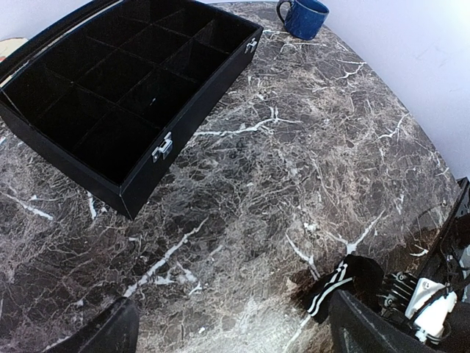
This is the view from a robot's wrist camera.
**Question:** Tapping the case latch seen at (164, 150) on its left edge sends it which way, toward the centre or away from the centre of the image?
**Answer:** toward the centre

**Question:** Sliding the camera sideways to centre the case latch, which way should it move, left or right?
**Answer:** left

